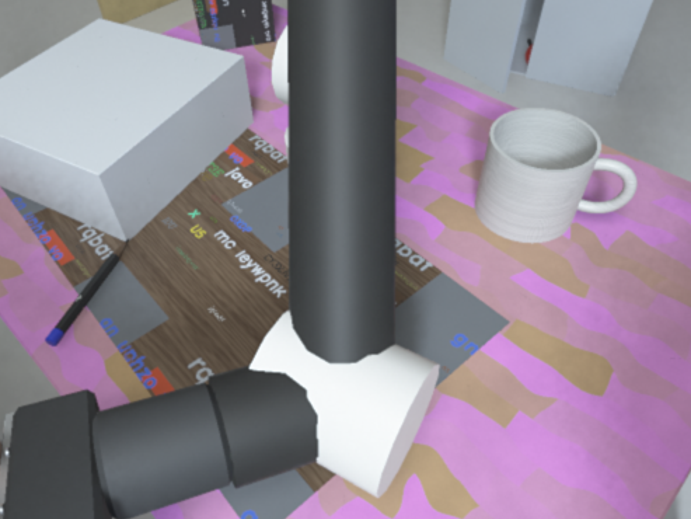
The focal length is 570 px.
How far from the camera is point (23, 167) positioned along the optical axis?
0.504 metres

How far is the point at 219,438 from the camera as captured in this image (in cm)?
27.2

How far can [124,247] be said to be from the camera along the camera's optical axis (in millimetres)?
494

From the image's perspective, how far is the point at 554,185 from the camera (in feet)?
1.490

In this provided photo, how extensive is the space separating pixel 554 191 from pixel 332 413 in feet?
0.911

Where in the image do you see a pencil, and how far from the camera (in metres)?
(84, 296), 0.453 metres

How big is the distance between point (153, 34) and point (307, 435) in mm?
494

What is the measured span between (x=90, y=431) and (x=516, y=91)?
1.730 meters

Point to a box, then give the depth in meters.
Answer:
(107, 124), 0.492 meters

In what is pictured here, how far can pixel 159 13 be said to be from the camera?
2.174 metres

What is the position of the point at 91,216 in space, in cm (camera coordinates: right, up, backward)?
(-23.1, 3.9, -50.5)

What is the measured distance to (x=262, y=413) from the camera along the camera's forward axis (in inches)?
10.99

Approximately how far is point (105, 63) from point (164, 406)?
0.421m

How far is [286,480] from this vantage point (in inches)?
14.33

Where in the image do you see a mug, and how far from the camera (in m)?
(540, 192), 0.460 m

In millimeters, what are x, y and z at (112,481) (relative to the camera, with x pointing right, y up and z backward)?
(-107, -102, -254)

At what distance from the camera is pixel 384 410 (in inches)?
10.93
